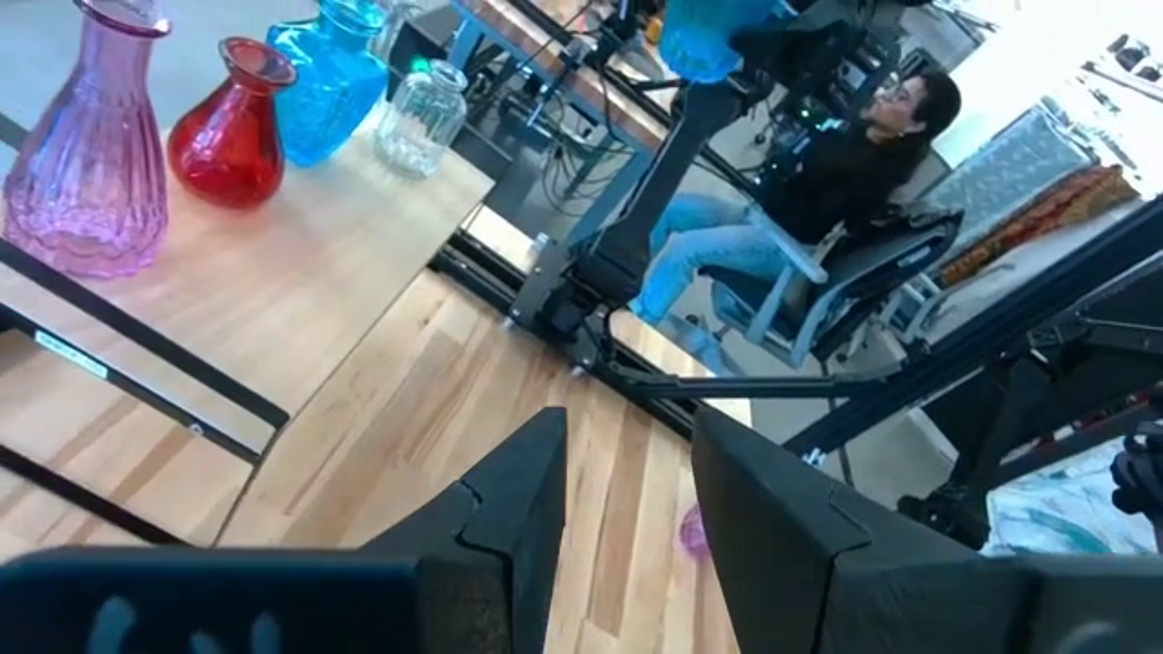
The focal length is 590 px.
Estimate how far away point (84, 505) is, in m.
0.37
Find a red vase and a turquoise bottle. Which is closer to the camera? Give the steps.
Red vase: at (224, 146), depth ≈ 37.6 cm
Turquoise bottle: at (324, 106), depth ≈ 42.7 cm
Depths: 37.6 < 42.7
Answer: red vase
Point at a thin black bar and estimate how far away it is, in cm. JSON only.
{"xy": [26, 469], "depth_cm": 36.9}
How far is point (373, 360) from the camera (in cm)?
58.1
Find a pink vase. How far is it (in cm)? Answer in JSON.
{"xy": [86, 220], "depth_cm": 29.6}
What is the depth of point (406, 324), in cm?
63.6
